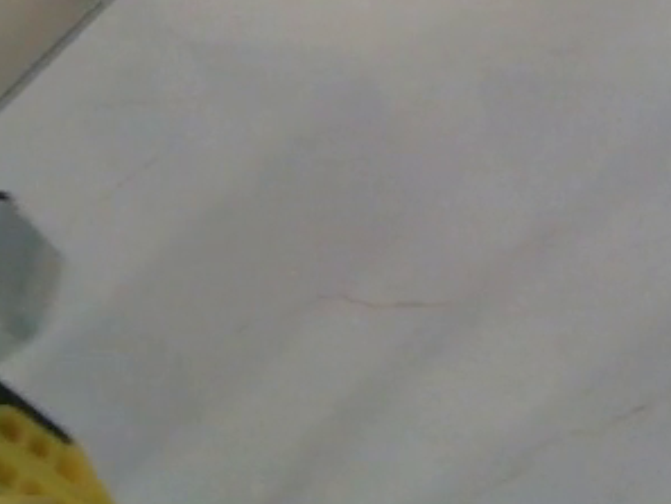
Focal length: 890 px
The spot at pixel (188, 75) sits 71 cm from the camera.
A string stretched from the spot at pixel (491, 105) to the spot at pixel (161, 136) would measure 25 cm.
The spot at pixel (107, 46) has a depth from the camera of 79 cm.
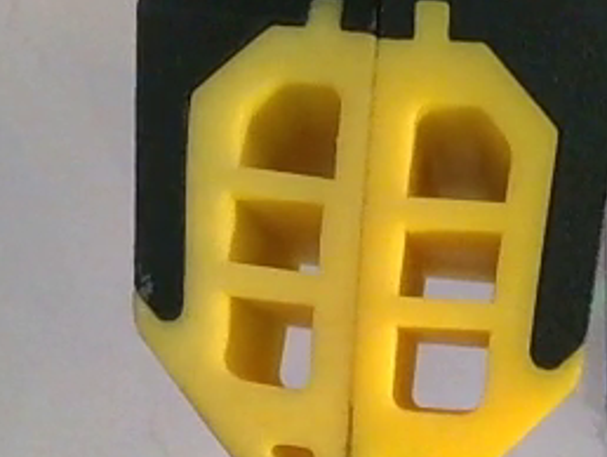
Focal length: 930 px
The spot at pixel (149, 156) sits 11 cm from the camera.
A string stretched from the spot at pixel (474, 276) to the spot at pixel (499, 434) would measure 2 cm.
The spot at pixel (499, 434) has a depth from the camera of 10 cm.
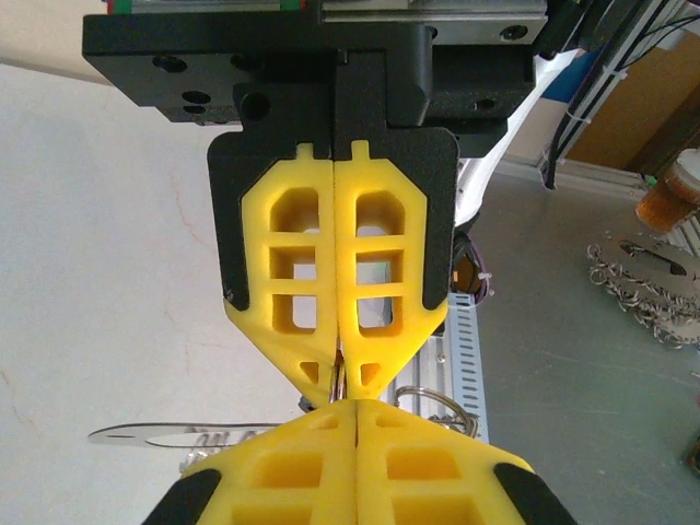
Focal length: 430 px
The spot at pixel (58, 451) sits 41 cm from the camera.
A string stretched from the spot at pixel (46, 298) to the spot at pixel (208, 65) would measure 53 cm.
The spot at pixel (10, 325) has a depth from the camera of 47 cm.
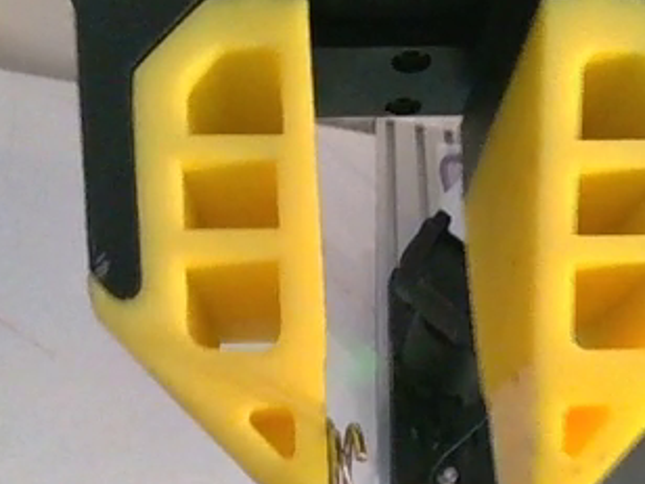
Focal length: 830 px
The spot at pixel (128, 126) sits 9 cm from the camera.
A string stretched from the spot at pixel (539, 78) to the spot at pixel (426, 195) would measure 66 cm.
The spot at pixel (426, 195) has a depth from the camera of 75 cm.
